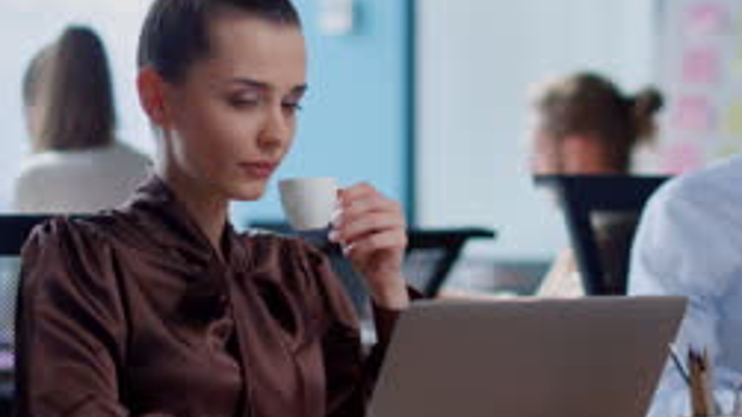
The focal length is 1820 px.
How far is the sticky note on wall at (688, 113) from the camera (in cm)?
450.0
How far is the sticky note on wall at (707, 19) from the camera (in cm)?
441.0
